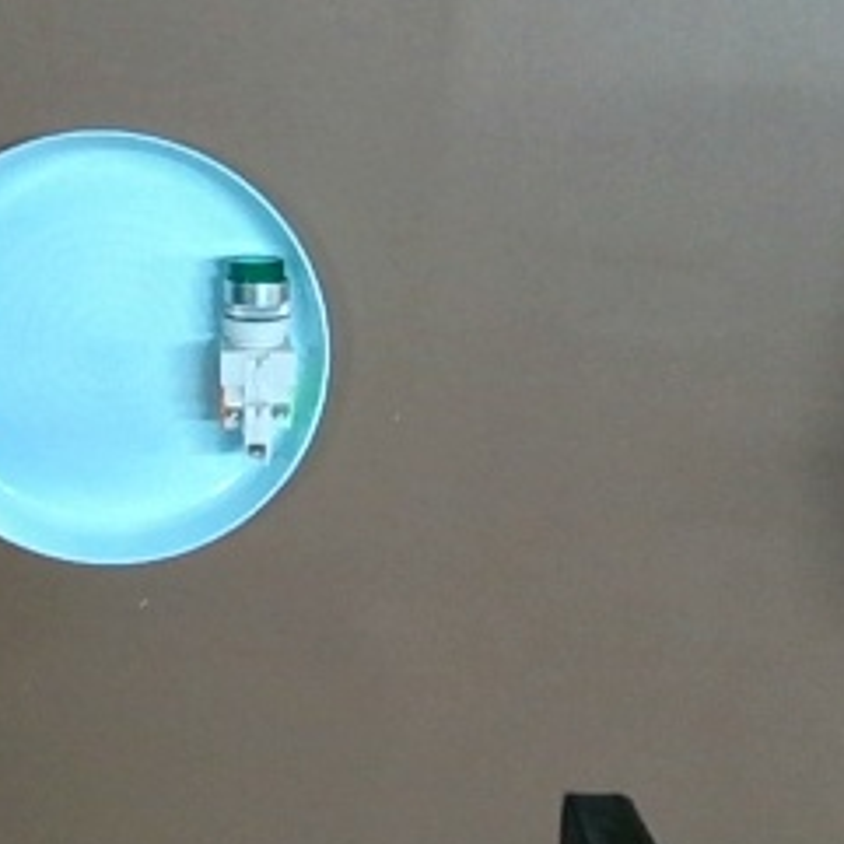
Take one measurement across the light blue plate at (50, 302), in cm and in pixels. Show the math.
Physical size ≈ 18.4 cm
Edges: (105, 131), (105, 562)
Size in pixels = 562 - 131 = 431 px
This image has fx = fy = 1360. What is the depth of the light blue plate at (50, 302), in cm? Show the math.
Depth = focal length · physical size / size in pixels = 1360 · 18.4 / 431 = 58.1 cm
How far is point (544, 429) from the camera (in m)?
0.589
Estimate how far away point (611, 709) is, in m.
0.620
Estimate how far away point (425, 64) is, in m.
0.553
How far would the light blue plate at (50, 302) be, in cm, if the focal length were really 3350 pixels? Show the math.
Depth = focal length · physical size / size in pixels = 3350 · 18.4 / 431 = 143.0 cm
